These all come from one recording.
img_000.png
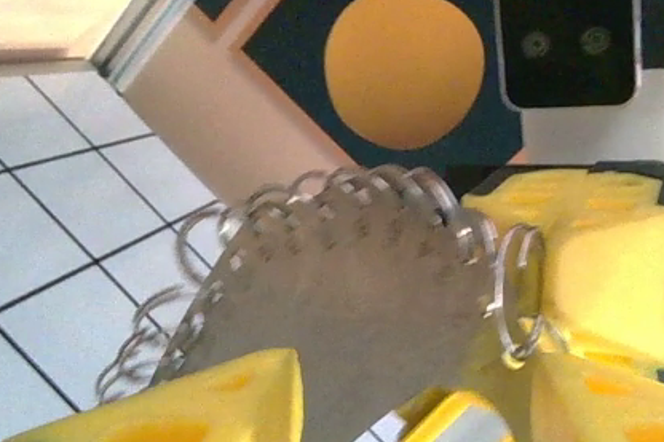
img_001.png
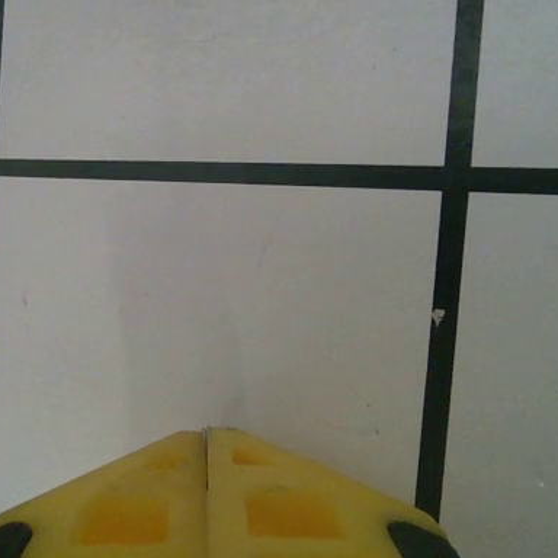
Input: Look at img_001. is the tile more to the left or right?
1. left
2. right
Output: 1
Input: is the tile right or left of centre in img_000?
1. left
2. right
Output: 1
